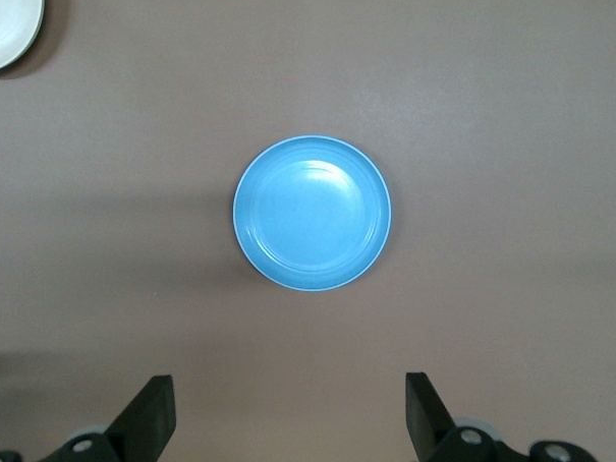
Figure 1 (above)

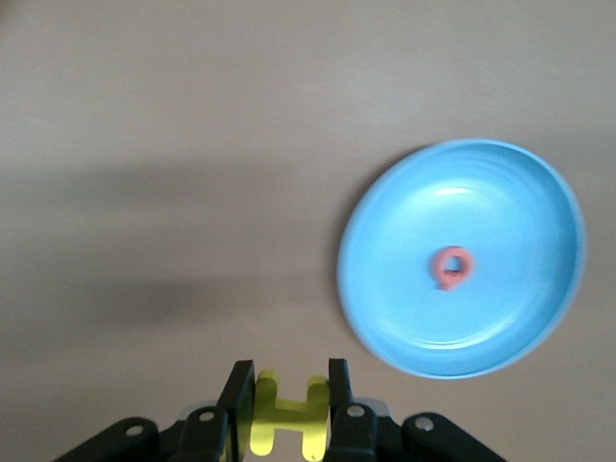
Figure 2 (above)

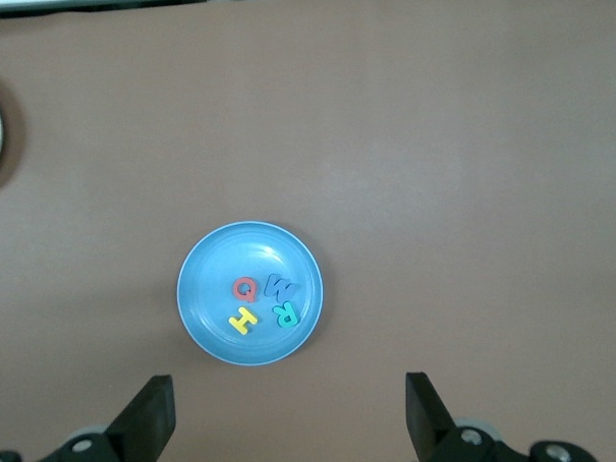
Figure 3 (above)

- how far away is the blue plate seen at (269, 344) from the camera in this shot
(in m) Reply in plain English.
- Its depth is about 0.548 metres.
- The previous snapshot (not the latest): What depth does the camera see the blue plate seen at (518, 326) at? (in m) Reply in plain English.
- Roughly 0.333 metres from the viewpoint.
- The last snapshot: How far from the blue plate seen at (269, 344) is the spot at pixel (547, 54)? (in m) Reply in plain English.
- My estimate is 0.574 metres.
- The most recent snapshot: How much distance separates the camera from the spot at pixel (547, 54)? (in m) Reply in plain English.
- The depth is 0.558 metres.
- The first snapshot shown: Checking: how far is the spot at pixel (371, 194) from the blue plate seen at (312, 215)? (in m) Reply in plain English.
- Looks like 0.080 metres.
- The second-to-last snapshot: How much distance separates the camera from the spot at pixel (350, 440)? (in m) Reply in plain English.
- The depth is 0.101 metres.
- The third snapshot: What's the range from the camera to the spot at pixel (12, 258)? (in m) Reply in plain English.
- It's 0.560 metres away.
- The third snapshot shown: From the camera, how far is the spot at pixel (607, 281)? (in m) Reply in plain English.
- It's 0.559 metres away.
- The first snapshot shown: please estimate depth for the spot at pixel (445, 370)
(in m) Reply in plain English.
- Roughly 0.555 metres from the viewpoint.
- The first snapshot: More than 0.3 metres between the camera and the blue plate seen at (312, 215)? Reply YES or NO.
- YES
